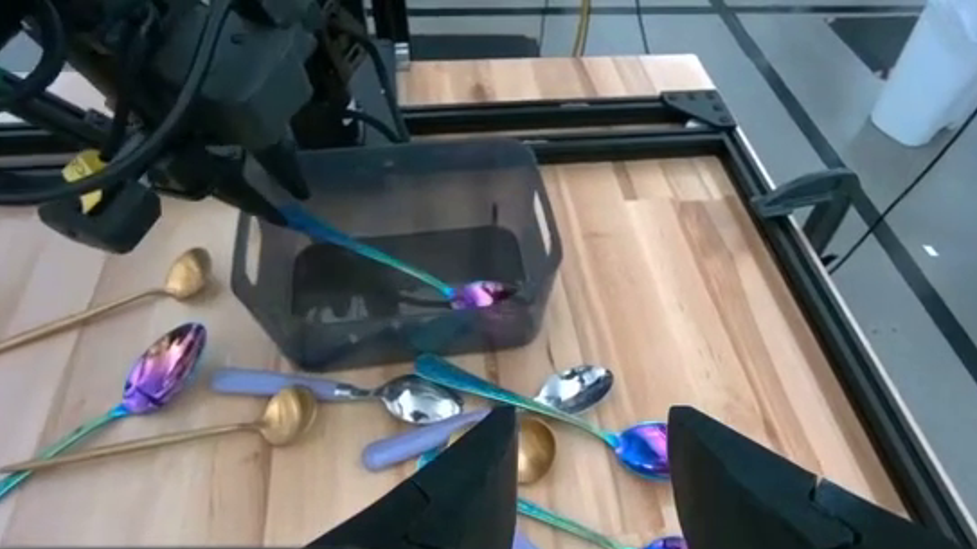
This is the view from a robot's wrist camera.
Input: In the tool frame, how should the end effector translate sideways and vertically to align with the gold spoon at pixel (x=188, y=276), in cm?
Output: 27.3 cm to the left and 5.8 cm down
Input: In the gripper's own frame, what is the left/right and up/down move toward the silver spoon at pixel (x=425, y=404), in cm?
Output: 9.2 cm to the left and 12.7 cm down
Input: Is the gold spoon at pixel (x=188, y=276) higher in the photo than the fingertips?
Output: yes
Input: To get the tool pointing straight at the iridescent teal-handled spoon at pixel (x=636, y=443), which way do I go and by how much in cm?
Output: 4.4 cm to the right and 14.2 cm down
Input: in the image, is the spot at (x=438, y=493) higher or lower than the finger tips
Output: lower
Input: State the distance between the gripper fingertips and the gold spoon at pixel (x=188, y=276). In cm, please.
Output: 41.8 cm
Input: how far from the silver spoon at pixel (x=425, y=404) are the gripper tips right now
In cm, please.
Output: 29.1 cm
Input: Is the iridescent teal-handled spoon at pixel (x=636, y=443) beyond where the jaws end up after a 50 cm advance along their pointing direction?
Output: no
